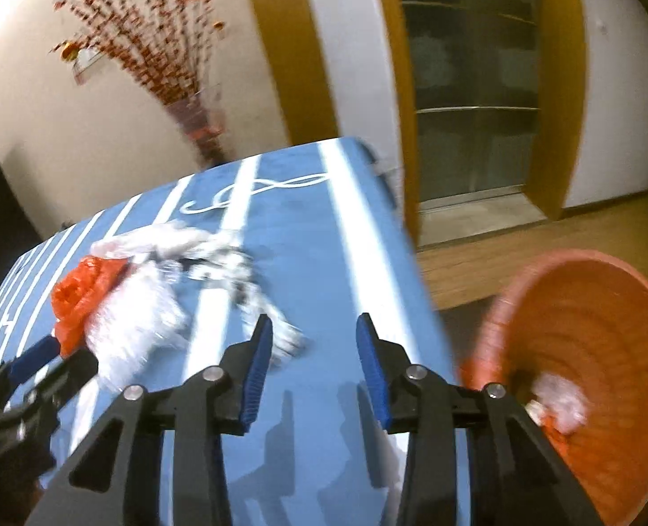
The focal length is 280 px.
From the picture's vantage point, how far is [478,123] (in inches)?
41.70

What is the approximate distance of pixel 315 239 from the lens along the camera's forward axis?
250mm

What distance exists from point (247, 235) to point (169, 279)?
0.093 metres

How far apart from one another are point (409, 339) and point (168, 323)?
175 millimetres

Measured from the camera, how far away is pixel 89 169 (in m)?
0.741

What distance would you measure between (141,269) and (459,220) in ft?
4.639

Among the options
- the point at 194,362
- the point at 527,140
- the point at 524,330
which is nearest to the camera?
the point at 194,362

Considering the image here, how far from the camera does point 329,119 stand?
0.762 meters

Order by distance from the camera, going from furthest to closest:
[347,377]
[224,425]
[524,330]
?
[524,330] > [347,377] > [224,425]

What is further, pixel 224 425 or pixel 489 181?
pixel 489 181

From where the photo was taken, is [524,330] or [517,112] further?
[517,112]

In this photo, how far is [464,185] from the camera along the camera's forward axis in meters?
1.312

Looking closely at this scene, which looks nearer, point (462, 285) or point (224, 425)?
point (224, 425)

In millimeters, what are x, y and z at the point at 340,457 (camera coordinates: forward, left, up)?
(121, -10, -106)

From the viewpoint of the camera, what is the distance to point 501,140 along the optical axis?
43.97 inches

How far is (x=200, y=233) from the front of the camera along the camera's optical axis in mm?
252

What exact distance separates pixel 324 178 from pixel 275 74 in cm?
55.8

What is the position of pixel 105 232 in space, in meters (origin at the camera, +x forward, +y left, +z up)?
(0.372, 0.388, 0.051)

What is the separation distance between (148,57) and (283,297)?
0.512 metres

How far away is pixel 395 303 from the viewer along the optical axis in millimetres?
186

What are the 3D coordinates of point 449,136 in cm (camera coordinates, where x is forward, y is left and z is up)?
(111.1, -60.6, 60.1)

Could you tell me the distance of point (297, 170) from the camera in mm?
359

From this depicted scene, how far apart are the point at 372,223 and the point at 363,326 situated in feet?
0.513
